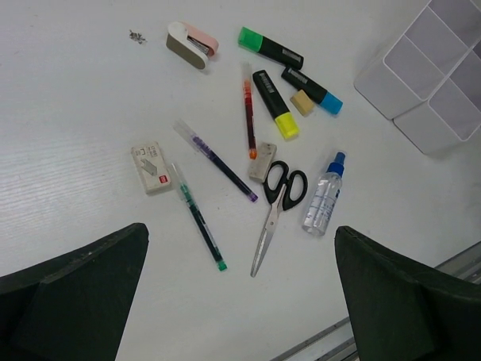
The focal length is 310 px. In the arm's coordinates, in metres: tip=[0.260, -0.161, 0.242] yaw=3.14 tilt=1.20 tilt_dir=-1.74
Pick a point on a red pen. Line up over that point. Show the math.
Red pen: at (246, 67)
Spot straight below the gripper: (169, 261)
Error right in the image ≈ 0.086 m
Error up in the image ≈ 0.276 m
Image right, in the arm's axes = (cos(yaw), sin(yaw)) = (cos(3.14), sin(3.14)) = (-1.000, 0.002)
Image up, in the arm's axes = (-sin(yaw), cos(yaw)) = (-0.002, -1.000)
Move = error right * image right + error up * image up = 0.086 * (-1.000, 0.002) + 0.276 * (-0.002, -1.000) = (-0.087, -0.276) m
Goal = tip + move = (0.260, -0.161) + (-0.087, -0.276) = (0.173, -0.437) m
Length of the move = sqrt((-0.087)^2 + (-0.276)^2) = 0.289 m
Lined up before the move (within 0.02 m)? 0.289 >= 0.02, so no
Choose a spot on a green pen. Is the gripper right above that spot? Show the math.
Green pen: at (175, 174)
Spot straight below the gripper: (169, 261)
Error right in the image ≈ -0.001 m
Error up in the image ≈ 0.102 m
Image right, in the arm's axes = (cos(yaw), sin(yaw)) = (cos(3.14), sin(3.14)) = (-1.000, 0.002)
Image up, in the arm's axes = (-sin(yaw), cos(yaw)) = (-0.002, -1.000)
Move = error right * image right + error up * image up = -0.001 * (-1.000, 0.002) + 0.102 * (-0.002, -1.000) = (0.001, -0.102) m
Goal = tip + move = (0.260, -0.161) + (0.001, -0.102) = (0.261, -0.263) m
Length of the move = sqrt(0.001^2 + (-0.102)^2) = 0.102 m
Lined up (within 0.02 m)? 0.102 >= 0.02, so no
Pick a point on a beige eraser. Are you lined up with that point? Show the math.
Beige eraser: at (302, 102)
Spot straight below the gripper: (169, 261)
Error right in the image ≈ 0.171 m
Error up in the image ≈ 0.232 m
Image right, in the arm's axes = (cos(yaw), sin(yaw)) = (cos(3.14), sin(3.14)) = (-1.000, 0.002)
Image up, in the arm's axes = (-sin(yaw), cos(yaw)) = (-0.002, -1.000)
Move = error right * image right + error up * image up = 0.171 * (-1.000, 0.002) + 0.232 * (-0.002, -1.000) = (-0.171, -0.232) m
Goal = tip + move = (0.260, -0.161) + (-0.171, -0.232) = (0.089, -0.393) m
Length of the move = sqrt((-0.171)^2 + (-0.232)^2) = 0.288 m
Lined up (within 0.02 m)? 0.288 >= 0.02, so no
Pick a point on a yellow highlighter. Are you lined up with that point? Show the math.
Yellow highlighter: at (279, 111)
Spot straight below the gripper: (169, 261)
Error right in the image ≈ 0.132 m
Error up in the image ≈ 0.207 m
Image right, in the arm's axes = (cos(yaw), sin(yaw)) = (cos(3.14), sin(3.14)) = (-1.000, 0.002)
Image up, in the arm's axes = (-sin(yaw), cos(yaw)) = (-0.002, -1.000)
Move = error right * image right + error up * image up = 0.132 * (-1.000, 0.002) + 0.207 * (-0.002, -1.000) = (-0.132, -0.207) m
Goal = tip + move = (0.260, -0.161) + (-0.132, -0.207) = (0.128, -0.368) m
Length of the move = sqrt((-0.132)^2 + (-0.207)^2) = 0.246 m
Lined up (within 0.02 m)? 0.246 >= 0.02, so no
